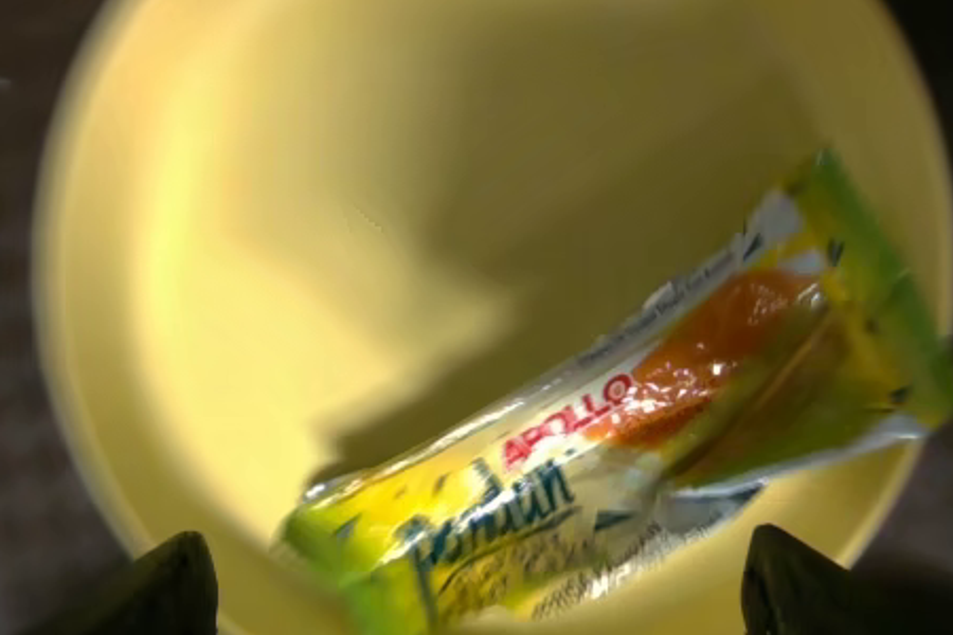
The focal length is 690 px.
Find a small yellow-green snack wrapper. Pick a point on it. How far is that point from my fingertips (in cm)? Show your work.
Where the fingertips would meet: pixel (464, 592), depth: about 9.5 cm
Small yellow-green snack wrapper: pixel (621, 470), depth: about 14.3 cm
Forward = object depth - fingertip depth = 14.3 - 9.5 = 4.8 cm
Right of the fingertips: about 3.3 cm
Down from the fingertips: about -0.8 cm
Total distance = sqrt(forward^2 + right^2 + down^2) = sqrt(4.8^2 + 3.3^2 + (-0.8)^2) = 5.9 cm
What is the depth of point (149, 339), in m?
0.165
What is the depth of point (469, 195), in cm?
15.8
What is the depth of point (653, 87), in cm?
14.7
